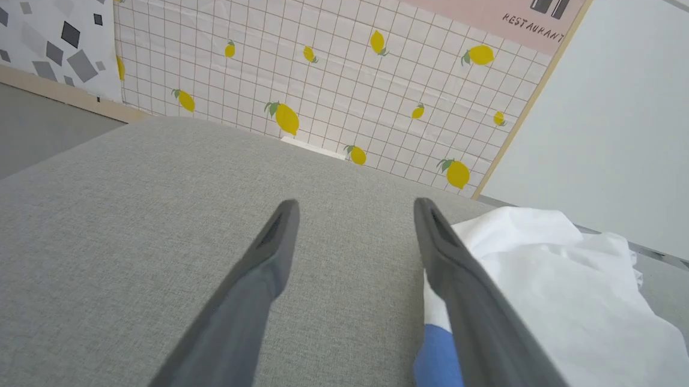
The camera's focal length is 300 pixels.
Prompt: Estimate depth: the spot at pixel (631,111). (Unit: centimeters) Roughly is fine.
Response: 99 centimeters.

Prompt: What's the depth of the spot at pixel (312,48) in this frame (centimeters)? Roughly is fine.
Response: Its depth is about 84 centimeters.

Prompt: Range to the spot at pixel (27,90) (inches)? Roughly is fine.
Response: 41 inches.

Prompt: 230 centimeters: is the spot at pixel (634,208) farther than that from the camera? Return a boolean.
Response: False

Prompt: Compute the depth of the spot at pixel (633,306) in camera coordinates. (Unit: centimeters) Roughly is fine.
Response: About 21 centimeters.

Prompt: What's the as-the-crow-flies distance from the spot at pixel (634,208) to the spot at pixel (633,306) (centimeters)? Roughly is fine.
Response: 138 centimeters

